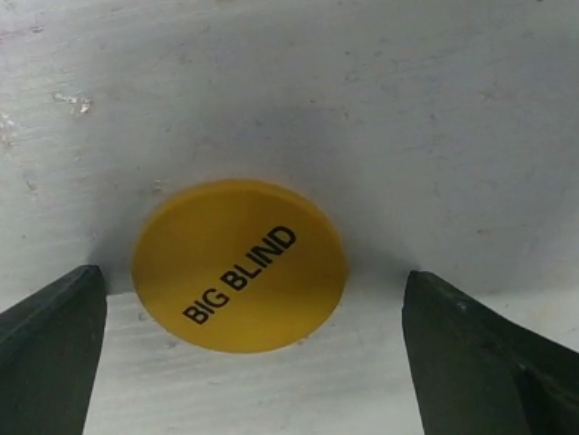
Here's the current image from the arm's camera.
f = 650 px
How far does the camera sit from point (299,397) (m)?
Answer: 0.174 m from the camera.
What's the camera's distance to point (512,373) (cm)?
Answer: 8.8 cm.
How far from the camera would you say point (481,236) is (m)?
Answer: I'd estimate 0.145 m.
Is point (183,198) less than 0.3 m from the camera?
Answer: Yep.
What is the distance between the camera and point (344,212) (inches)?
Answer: 5.5 in or so.
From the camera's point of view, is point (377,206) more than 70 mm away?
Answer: Yep.
